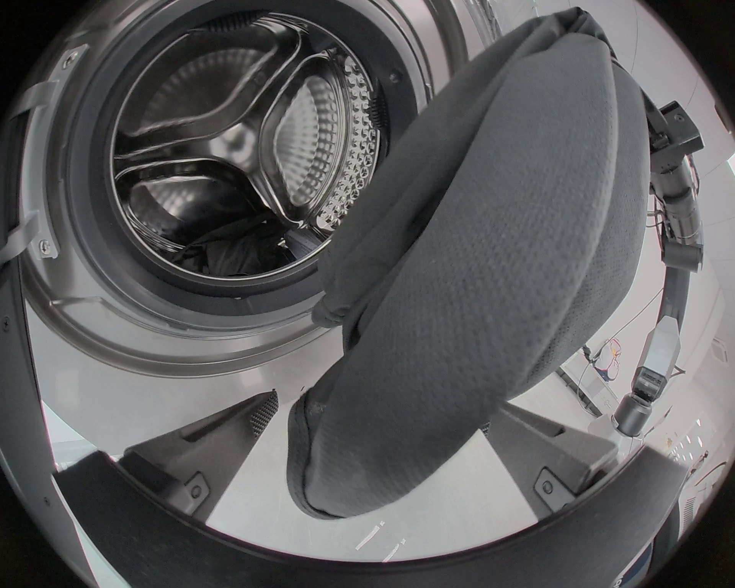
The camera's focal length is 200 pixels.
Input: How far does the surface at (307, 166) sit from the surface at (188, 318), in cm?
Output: 41.0 cm
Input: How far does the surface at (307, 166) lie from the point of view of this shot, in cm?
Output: 40.0 cm
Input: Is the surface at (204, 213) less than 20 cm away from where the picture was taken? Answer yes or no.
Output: no
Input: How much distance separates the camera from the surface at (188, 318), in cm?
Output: 14.0 cm
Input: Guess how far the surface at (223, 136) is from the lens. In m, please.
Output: 0.237 m
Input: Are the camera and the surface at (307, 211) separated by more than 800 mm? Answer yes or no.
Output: no
